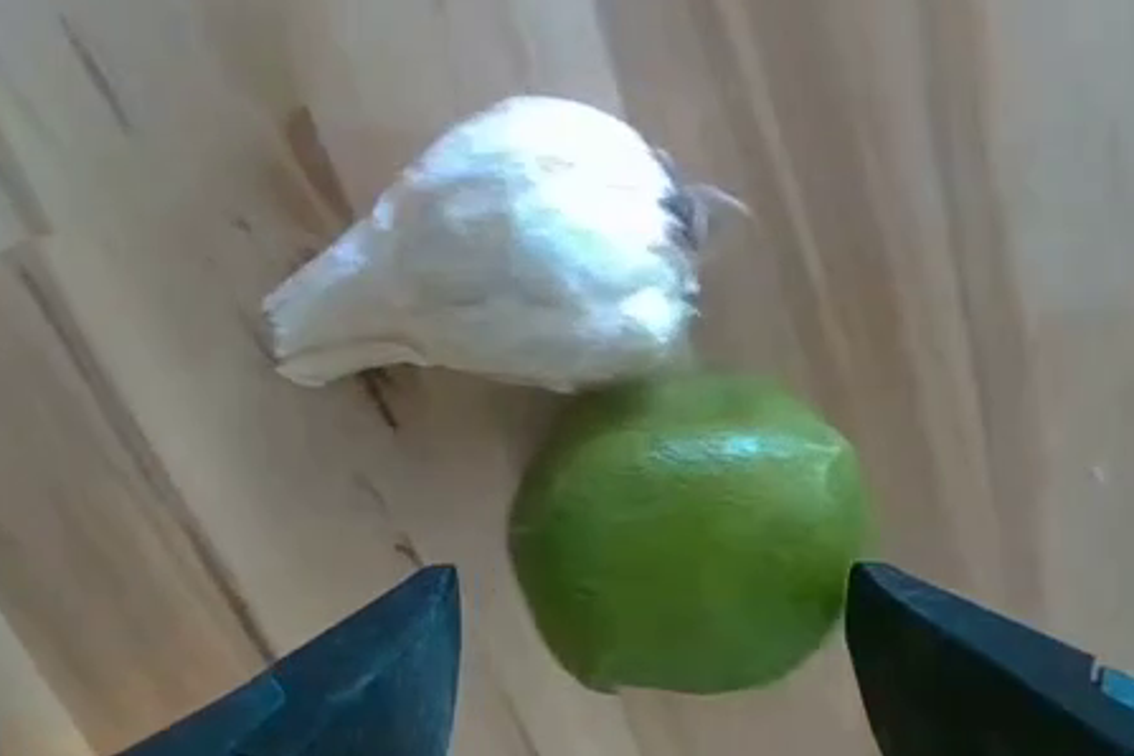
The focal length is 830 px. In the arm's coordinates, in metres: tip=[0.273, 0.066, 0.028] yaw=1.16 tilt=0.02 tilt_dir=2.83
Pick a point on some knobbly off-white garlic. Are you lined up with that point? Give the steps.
Knobbly off-white garlic: pixel (488, 244)
Spot straight below the gripper: (670, 599)
Error right in the image ≈ -0.022 m
Error up in the image ≈ 0.045 m
Image right, in the arm's axes = (cos(yaw), sin(yaw)) = (cos(1.16), sin(1.16)) = (0.399, 0.917)
Image up, in the arm's axes = (-sin(yaw), cos(yaw)) = (-0.917, 0.399)
Move = error right × image right + error up × image up = -0.022 × (0.399, 0.917) + 0.045 × (-0.917, 0.399) = (-0.050, -0.002) m
New position = tip + move = (0.273, 0.066) + (-0.050, -0.002) = (0.223, 0.064) m
Length of the move = √((-0.050)² + (-0.002)²) = 0.050 m
Lined up (within 0.02 m)? 0.050 ≥ 0.02, so no
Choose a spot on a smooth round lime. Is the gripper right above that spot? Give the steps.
Smooth round lime: pixel (691, 531)
Spot straight below the gripper: (670, 599)
Error right in the image ≈ 0.002 m
Error up in the image ≈ 0.010 m
Image right, in the arm's axes = (cos(yaw), sin(yaw)) = (cos(1.16), sin(1.16)) = (0.399, 0.917)
Image up, in the arm's axes = (-sin(yaw), cos(yaw)) = (-0.917, 0.399)
Move = error right × image right + error up × image up = 0.002 × (0.399, 0.917) + 0.010 × (-0.917, 0.399) = (-0.008, 0.006) m
New position = tip + move = (0.273, 0.066) + (-0.008, 0.006) = (0.265, 0.072) m
Length of the move = √((-0.008)² + 0.006²) = 0.010 m
Lined up (within 0.02 m)? 0.010 < 0.02, so yes
